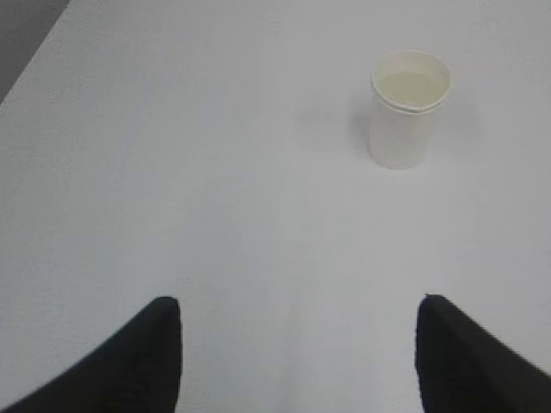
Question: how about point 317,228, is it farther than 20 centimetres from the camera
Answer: Yes

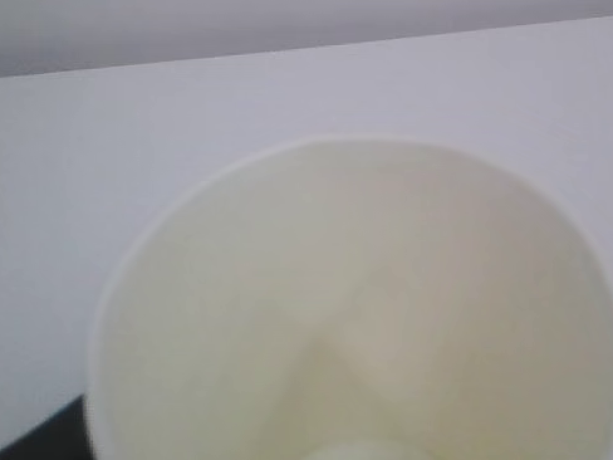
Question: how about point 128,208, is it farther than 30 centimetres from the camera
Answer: No

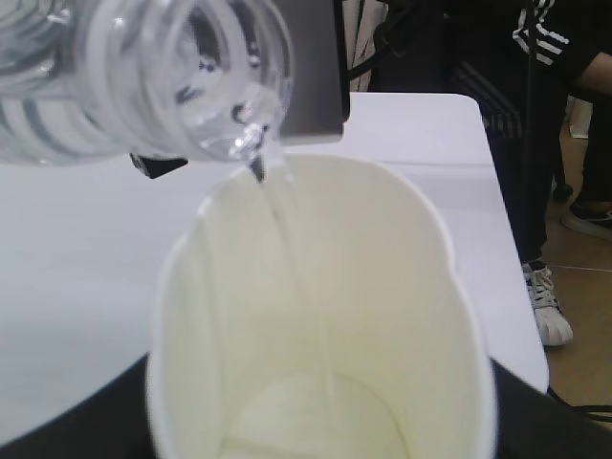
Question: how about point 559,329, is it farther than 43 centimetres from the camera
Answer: Yes

